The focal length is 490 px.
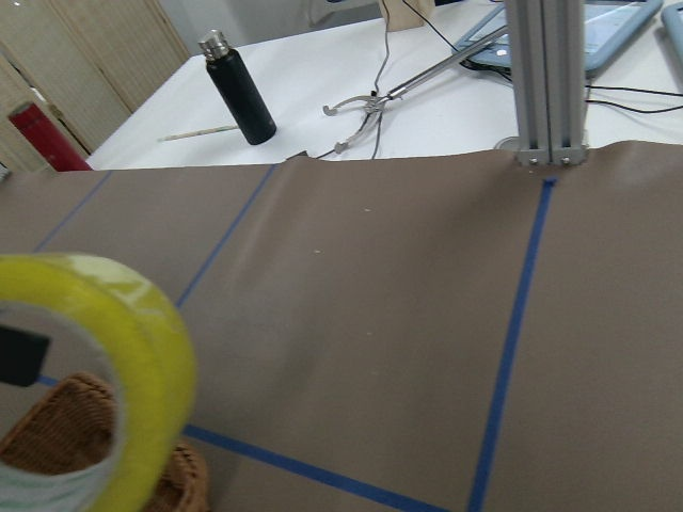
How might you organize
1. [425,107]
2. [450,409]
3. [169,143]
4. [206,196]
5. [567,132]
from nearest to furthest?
1. [450,409]
2. [567,132]
3. [206,196]
4. [425,107]
5. [169,143]

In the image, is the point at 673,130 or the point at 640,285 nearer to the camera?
the point at 640,285

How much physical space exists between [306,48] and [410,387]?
1.090 meters

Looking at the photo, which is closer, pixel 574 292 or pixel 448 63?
pixel 574 292

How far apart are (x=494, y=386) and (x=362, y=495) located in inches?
5.36

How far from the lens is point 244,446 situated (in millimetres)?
447

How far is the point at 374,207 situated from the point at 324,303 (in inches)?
5.74

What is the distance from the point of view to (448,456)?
14.90 inches

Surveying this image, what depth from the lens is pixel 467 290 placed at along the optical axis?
1.553 feet

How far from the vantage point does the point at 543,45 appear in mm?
443

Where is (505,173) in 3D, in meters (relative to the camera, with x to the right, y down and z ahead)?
(0.186, -0.092, 0.560)

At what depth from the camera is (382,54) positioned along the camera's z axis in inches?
43.60

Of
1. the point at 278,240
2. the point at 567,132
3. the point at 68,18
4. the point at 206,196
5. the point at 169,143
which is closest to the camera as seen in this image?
the point at 567,132

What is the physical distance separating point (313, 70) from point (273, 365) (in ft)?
2.865

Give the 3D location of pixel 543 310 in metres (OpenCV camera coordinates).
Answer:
(0.177, 0.050, 0.430)

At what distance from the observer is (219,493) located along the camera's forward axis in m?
0.426

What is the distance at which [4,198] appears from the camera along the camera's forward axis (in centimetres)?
107.2

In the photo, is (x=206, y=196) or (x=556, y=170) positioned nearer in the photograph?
(x=556, y=170)

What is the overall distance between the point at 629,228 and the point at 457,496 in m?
0.286

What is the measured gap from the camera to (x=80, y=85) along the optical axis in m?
1.895

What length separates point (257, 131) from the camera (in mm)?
1016

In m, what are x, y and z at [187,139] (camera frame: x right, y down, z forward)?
(-0.369, -0.275, 1.176)

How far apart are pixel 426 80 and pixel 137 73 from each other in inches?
65.08
